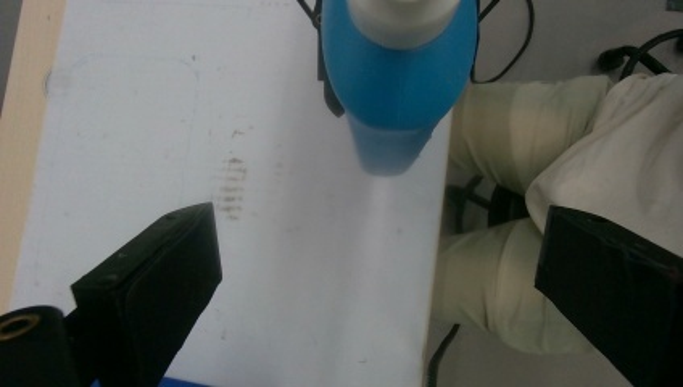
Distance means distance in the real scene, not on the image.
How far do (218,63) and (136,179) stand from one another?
17.4cm

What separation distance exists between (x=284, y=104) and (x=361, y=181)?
0.129 meters

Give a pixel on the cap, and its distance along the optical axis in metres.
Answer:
(403,18), 0.092 metres

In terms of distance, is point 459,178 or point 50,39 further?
point 459,178

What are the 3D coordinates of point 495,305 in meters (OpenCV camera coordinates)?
(0.206, 0.150, 0.468)

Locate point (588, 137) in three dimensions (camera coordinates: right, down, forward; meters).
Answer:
(0.309, -0.070, 0.434)

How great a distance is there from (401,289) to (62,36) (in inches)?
21.22

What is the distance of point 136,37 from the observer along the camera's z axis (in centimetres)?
44.3

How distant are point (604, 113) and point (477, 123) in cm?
15.4

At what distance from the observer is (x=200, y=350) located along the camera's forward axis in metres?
0.397

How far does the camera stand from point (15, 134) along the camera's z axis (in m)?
0.455

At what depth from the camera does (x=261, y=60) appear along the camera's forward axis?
0.418 metres

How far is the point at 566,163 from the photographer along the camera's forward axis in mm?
427

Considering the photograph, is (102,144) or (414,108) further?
(102,144)

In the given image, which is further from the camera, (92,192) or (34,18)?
(34,18)

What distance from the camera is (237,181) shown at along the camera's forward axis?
16.11 inches

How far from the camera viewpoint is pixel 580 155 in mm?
421

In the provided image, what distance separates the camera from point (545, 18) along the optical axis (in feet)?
3.270
